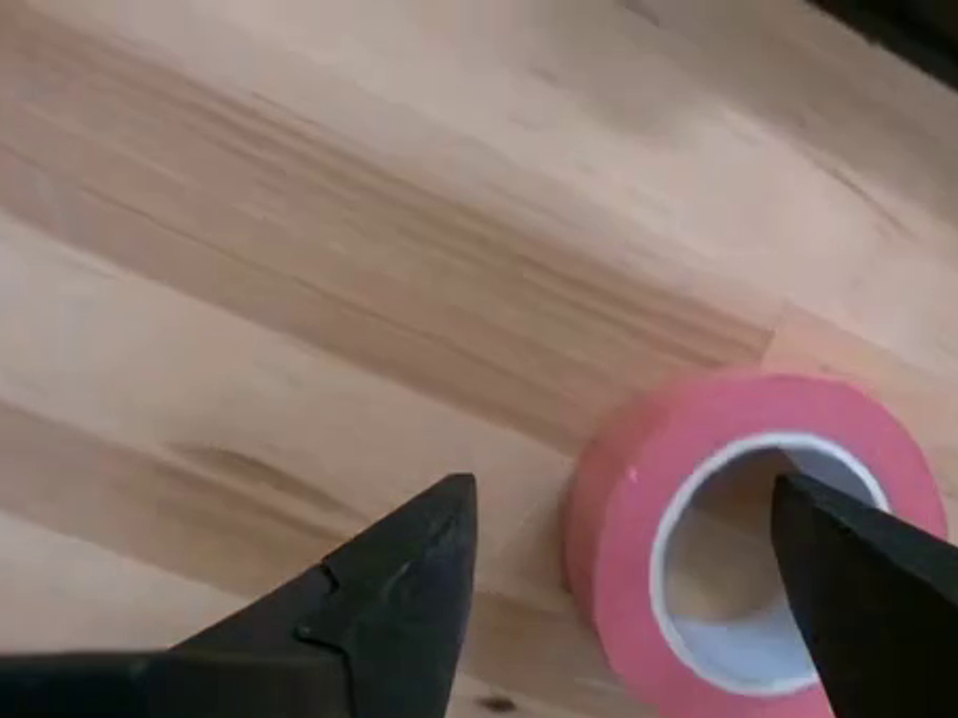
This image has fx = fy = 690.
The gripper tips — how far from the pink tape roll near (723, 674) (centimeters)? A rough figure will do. 3 cm
